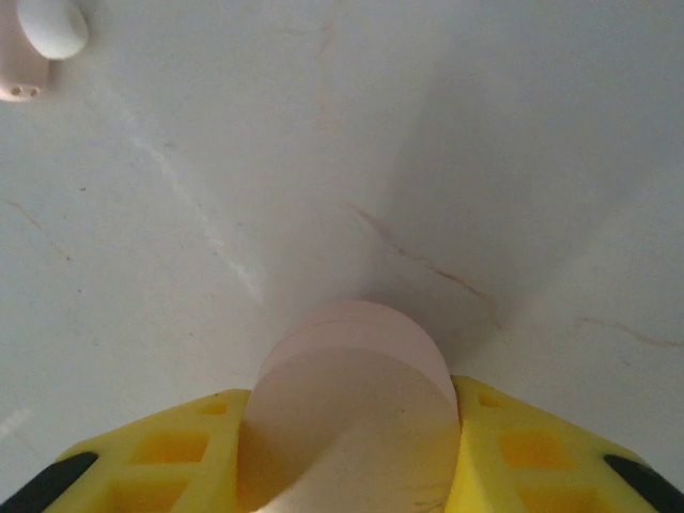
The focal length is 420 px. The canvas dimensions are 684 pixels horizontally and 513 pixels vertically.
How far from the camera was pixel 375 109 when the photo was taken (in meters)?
0.09

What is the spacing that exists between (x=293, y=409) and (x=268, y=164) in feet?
0.17

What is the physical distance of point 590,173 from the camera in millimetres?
85

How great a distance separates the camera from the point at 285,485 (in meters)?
0.08

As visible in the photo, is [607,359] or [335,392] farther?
[607,359]

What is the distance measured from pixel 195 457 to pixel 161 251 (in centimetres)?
5.3

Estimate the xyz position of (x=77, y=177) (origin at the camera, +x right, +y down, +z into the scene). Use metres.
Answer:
(-0.065, -0.019, 0.103)

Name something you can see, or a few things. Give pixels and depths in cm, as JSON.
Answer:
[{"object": "pale pink charging case", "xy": [358, 395], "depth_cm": 7.2}, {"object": "pale pink earbud", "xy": [32, 48], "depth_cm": 9.0}]

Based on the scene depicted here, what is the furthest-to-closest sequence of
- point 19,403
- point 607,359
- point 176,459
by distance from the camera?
1. point 19,403
2. point 607,359
3. point 176,459

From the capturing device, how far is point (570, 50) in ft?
0.26

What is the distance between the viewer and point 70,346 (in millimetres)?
118

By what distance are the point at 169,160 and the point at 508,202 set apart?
0.252 ft

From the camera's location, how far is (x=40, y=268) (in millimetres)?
112

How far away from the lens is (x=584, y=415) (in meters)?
0.10

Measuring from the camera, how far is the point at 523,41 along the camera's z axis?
80mm

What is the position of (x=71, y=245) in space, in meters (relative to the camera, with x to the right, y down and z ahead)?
(-0.070, -0.003, 0.108)

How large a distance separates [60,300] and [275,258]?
64 millimetres
